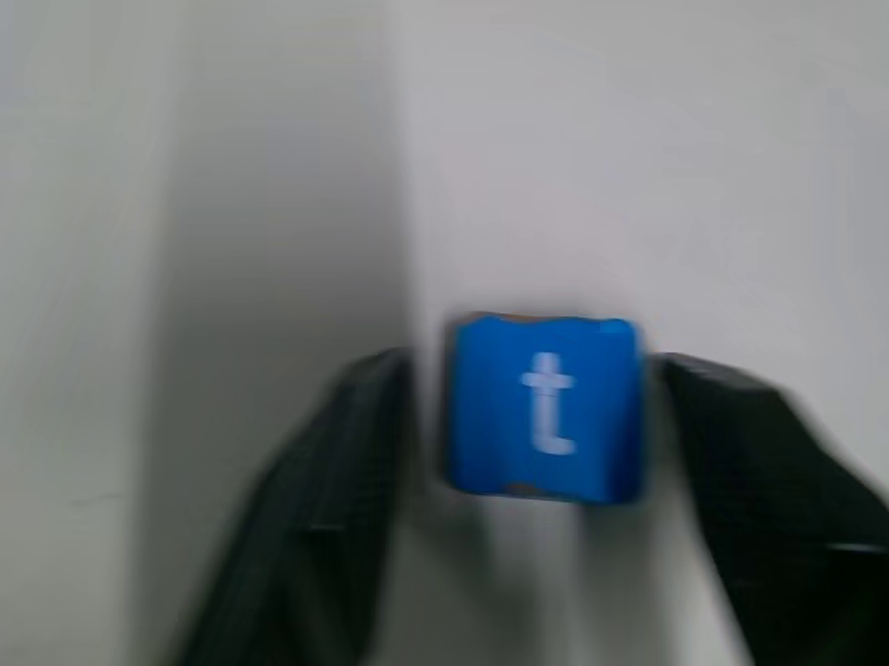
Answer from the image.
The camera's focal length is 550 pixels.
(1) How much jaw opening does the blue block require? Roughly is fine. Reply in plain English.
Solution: The real width of the blue block is roughly 3 cm.
